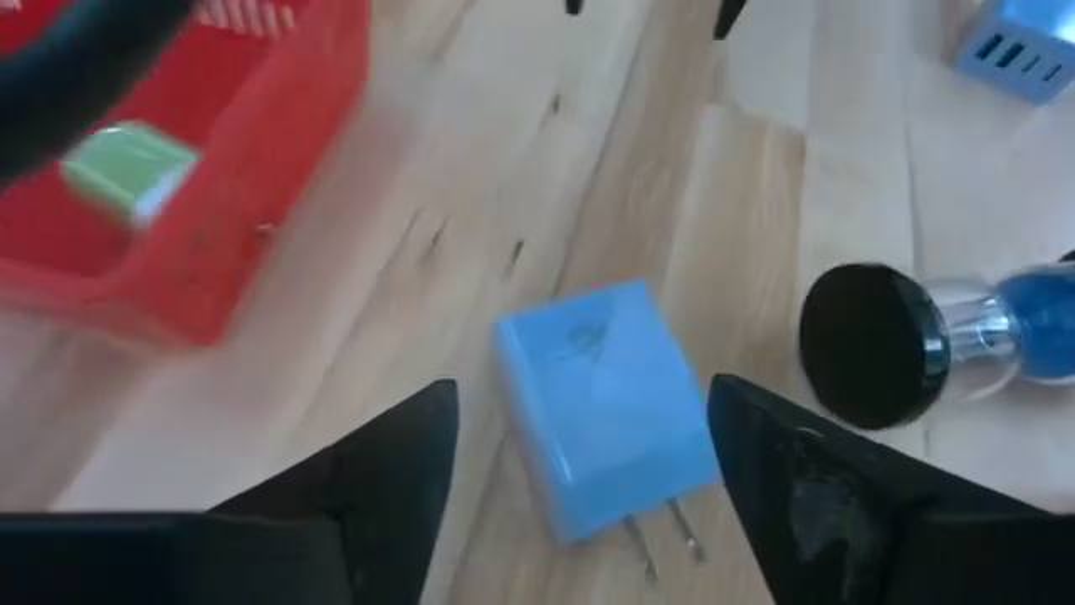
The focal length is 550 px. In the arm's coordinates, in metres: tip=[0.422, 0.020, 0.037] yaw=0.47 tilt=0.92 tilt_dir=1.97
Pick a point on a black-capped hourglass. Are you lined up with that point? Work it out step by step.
Black-capped hourglass: at (941, 335)
Spot straight below the gripper: (570, 452)
Offset right in the image ≈ 0.089 m
Offset up in the image ≈ 0.022 m
Image right, in the arm's axes = (cos(yaw), sin(yaw)) = (cos(0.47), sin(0.47)) = (0.892, 0.453)
Image up, in the arm's axes = (-sin(yaw), cos(yaw)) = (-0.453, 0.892)
Move = offset right × image right + offset up × image up = 0.089 × (0.892, 0.453) + 0.022 × (-0.453, 0.892) = (0.069, 0.060) m
New position = tip + move = (0.422, 0.020) + (0.069, 0.060) = (0.491, 0.080) m
Distance to move = √(0.069² + 0.060²) = 0.091 m
Lined up (within 0.02 m)? 0.091 ≥ 0.02, so no
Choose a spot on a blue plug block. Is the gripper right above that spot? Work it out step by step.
Blue plug block: at (600, 405)
Spot straight below the gripper: (570, 452)
Offset right in the image ≈ 0.008 m
Offset up in the image ≈ 0.012 m
Image right, in the arm's axes = (cos(yaw), sin(yaw)) = (cos(0.47), sin(0.47)) = (0.892, 0.453)
Image up, in the arm's axes = (-sin(yaw), cos(yaw)) = (-0.453, 0.892)
Move = offset right × image right + offset up × image up = 0.008 × (0.892, 0.453) + 0.012 × (-0.453, 0.892) = (0.002, 0.014) m
New position = tip + move = (0.422, 0.020) + (0.002, 0.014) = (0.424, 0.034) m
Distance to move = √(0.002² + 0.014²) = 0.014 m
Lined up (within 0.02 m)? 0.014 < 0.02, so yes
